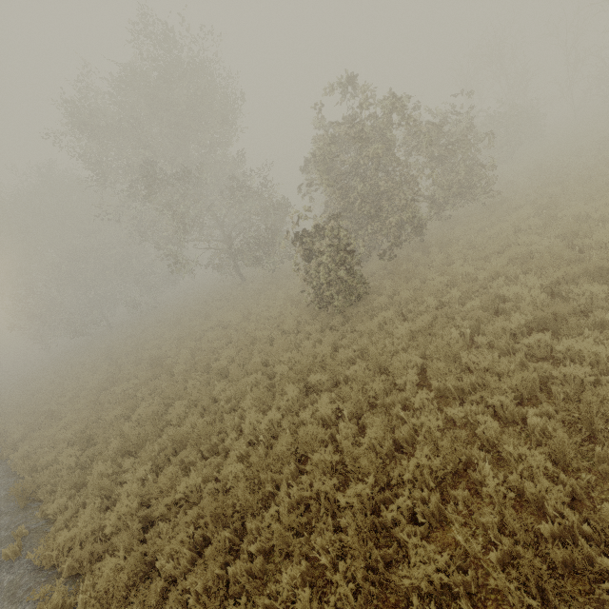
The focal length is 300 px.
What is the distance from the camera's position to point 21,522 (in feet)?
25.3

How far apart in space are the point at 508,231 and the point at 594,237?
305cm

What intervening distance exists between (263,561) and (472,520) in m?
3.12

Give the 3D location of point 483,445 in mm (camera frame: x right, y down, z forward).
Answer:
(2902, 2286, 4926)

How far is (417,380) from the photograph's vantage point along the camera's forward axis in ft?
22.8

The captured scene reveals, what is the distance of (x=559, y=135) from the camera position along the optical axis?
25.0 m

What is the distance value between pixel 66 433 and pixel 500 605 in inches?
574

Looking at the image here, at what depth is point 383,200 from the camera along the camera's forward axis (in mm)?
12148

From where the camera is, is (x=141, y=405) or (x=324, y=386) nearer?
(x=324, y=386)

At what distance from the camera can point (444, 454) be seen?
4582 mm

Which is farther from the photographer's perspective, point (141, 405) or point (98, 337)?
point (98, 337)

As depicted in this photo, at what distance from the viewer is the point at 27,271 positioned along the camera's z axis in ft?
102

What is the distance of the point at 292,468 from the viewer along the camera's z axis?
18.9 ft

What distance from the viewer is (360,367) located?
7.38m

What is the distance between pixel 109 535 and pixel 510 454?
7.92 m

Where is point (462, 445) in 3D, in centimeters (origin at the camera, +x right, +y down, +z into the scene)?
(258, 230, 496)

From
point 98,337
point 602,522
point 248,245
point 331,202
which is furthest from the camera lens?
point 98,337

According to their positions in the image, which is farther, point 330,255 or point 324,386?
point 330,255

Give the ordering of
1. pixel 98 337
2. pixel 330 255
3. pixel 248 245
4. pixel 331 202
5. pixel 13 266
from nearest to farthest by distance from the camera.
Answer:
pixel 330 255
pixel 331 202
pixel 248 245
pixel 13 266
pixel 98 337

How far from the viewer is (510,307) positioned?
296 inches

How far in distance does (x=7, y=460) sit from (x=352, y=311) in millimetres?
15128

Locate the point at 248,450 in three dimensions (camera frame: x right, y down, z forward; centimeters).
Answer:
(-126, 330, 689)

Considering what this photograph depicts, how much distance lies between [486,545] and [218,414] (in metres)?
6.83
